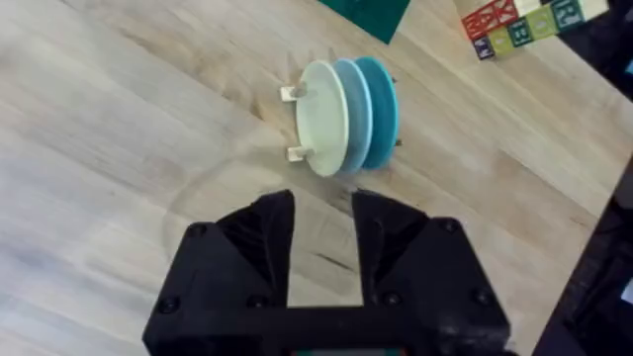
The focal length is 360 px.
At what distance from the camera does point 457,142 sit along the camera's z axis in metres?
0.47

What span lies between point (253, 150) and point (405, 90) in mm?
201

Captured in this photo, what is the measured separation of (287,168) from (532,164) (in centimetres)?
34.7

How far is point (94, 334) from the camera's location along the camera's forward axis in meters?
0.38

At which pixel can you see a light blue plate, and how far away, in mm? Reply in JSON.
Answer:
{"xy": [353, 113], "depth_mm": 325}

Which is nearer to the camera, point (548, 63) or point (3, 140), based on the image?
point (3, 140)

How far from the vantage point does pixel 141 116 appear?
1.238 feet

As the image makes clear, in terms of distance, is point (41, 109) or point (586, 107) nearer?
point (41, 109)

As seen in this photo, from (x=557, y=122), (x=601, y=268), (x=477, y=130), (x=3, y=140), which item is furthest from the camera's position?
(x=601, y=268)

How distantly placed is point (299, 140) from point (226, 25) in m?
0.15

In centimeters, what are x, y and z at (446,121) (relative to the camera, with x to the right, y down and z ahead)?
(16.2, -6.7, 46.7)

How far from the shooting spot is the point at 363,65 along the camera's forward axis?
13.29 inches

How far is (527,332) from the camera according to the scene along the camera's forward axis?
1.714ft

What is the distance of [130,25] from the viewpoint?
1.212 ft

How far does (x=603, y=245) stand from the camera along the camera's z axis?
169.8 cm

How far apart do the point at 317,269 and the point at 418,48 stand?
299mm

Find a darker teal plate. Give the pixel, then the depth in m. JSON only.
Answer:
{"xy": [377, 107], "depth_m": 0.322}

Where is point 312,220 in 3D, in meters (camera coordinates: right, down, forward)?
(-0.010, 0.056, 0.431)

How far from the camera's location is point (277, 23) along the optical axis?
40.6 cm
